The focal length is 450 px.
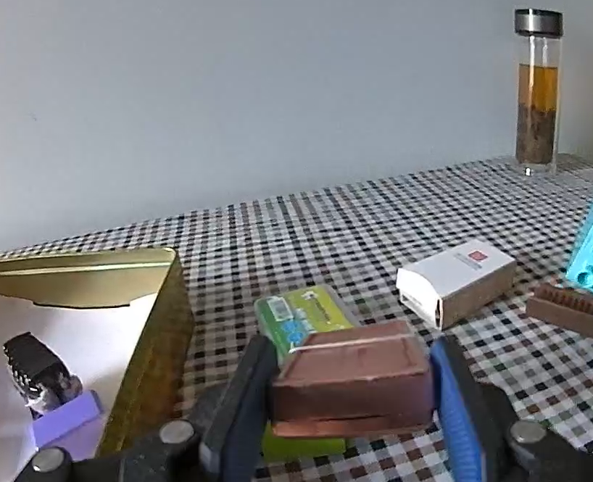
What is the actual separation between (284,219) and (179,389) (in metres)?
0.235

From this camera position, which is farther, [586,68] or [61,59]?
[586,68]

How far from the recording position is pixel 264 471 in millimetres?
181

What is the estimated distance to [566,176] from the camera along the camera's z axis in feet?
1.607

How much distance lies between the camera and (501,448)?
0.221 feet

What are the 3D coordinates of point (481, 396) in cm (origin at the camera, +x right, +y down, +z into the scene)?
(3.8, 3.3, 8.4)

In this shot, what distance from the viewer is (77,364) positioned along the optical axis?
0.820 ft

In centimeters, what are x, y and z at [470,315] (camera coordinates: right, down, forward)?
(11.1, 4.9, 26.7)

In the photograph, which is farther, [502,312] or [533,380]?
[502,312]

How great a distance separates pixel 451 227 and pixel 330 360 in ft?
0.995

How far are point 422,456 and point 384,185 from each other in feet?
1.197

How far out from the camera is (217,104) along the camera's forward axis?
1.487ft

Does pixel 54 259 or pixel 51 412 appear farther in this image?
pixel 54 259

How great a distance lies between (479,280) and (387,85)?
11.95 inches

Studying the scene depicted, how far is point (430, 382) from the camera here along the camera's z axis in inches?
3.92

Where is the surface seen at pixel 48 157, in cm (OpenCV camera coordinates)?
(-27.8, -8.9, 43.2)

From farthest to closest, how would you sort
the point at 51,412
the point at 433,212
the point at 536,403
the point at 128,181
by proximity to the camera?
1. the point at 128,181
2. the point at 433,212
3. the point at 536,403
4. the point at 51,412

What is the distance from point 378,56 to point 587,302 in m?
0.355

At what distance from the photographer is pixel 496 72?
505 millimetres

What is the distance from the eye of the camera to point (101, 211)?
0.470 meters

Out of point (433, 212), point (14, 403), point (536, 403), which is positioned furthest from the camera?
point (433, 212)

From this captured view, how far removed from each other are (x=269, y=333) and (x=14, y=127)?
385 millimetres

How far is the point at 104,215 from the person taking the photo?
473mm
